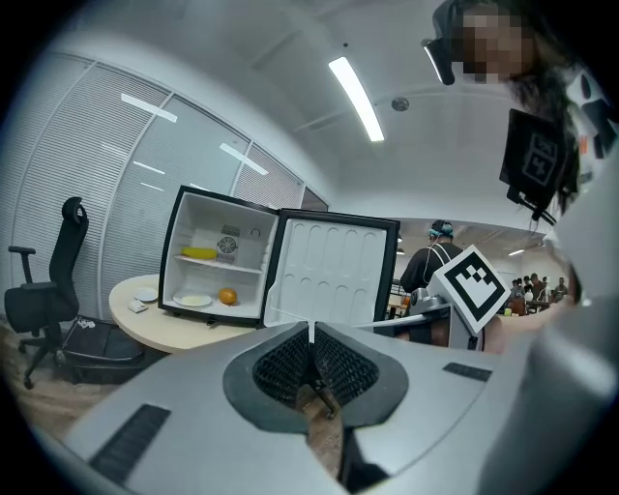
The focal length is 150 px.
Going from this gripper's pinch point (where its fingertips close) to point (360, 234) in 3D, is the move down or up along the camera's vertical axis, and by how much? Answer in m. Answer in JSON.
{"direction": "up", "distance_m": 0.096}

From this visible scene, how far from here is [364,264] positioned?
427 mm

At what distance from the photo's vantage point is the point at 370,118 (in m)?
1.294

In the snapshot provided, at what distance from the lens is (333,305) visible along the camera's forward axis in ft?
1.440

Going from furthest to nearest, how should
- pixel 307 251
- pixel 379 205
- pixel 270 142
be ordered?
pixel 379 205 → pixel 270 142 → pixel 307 251

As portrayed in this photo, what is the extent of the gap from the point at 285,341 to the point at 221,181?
1.757 metres

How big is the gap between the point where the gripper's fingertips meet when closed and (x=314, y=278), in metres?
0.358

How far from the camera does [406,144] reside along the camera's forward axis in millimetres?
2073

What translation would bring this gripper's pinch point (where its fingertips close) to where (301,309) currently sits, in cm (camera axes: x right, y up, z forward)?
(-3.9, -15.3, 35.3)

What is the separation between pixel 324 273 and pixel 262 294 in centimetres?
26.0

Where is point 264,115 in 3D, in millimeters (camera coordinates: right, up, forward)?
(-641, 1850, 1568)

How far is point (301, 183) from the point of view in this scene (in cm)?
228.1

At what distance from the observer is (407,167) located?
7.225ft

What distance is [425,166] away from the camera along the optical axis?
6.589 feet

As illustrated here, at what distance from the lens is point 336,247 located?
459 mm

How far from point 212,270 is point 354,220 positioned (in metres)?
0.672

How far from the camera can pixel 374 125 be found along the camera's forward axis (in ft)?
4.507

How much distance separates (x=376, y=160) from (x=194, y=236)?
3238mm

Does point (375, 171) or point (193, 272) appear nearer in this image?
point (193, 272)

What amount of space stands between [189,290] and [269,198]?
1.589 meters

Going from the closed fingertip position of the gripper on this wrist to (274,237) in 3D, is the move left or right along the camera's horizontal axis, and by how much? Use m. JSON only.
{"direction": "left", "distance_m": 0.150}

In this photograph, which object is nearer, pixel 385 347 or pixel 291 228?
pixel 385 347

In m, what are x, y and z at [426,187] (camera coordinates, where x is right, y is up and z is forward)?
(1.977, 1.046, 2.011)

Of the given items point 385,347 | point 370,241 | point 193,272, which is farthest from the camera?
point 193,272

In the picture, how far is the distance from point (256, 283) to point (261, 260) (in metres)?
0.127

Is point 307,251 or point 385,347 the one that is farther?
point 307,251

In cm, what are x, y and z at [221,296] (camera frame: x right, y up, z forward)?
(-37.3, -20.4, 54.3)
